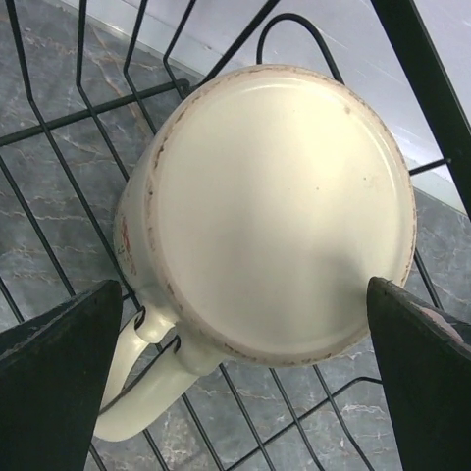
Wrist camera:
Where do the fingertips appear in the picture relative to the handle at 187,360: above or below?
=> Above
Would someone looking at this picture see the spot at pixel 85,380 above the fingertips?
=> Nope
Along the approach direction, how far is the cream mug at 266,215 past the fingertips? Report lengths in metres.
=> 0.013
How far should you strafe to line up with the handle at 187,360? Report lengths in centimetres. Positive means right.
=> -1.9
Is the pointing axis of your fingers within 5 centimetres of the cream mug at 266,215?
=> Yep
